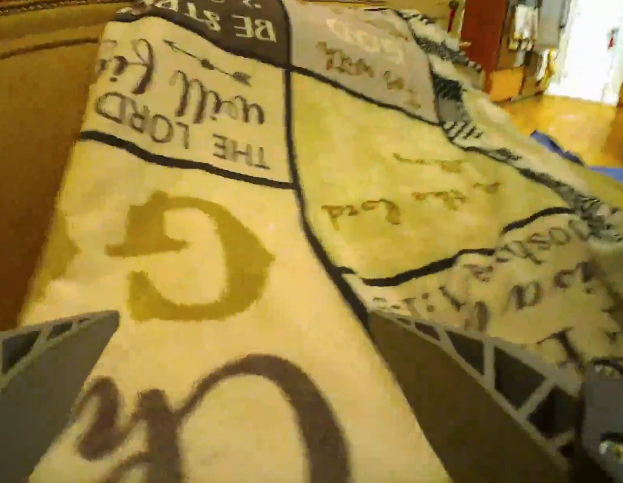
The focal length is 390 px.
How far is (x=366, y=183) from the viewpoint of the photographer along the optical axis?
459 millimetres

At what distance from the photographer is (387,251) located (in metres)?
0.385

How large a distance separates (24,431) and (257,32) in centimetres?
49.5

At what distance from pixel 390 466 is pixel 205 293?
0.521ft

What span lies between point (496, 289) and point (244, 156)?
26.1cm

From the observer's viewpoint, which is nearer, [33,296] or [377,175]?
[33,296]

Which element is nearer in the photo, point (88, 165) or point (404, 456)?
point (404, 456)

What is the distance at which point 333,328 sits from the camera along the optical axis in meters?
0.282

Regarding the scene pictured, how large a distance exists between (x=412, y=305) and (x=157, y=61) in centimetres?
33.5

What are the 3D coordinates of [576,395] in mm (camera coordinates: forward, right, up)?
(65, 46, -26)

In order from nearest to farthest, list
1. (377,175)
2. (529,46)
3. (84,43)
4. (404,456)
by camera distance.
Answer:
1. (404,456)
2. (84,43)
3. (377,175)
4. (529,46)

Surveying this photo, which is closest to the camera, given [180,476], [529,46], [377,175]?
[180,476]

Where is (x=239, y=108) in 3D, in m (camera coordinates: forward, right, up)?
(0.413, -0.076, 0.147)

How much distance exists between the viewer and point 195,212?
0.322m

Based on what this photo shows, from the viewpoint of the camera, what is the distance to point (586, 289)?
0.312 metres

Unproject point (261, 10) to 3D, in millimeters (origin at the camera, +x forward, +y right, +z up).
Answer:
(474, -58, 303)

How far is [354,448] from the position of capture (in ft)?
0.696

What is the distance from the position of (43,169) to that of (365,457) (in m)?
0.332

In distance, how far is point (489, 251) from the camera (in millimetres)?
365

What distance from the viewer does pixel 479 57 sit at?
326.4 centimetres

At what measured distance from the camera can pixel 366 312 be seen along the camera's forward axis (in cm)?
30.0

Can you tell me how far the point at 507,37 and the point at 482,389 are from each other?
4007mm

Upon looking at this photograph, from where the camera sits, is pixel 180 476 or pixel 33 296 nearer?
pixel 180 476
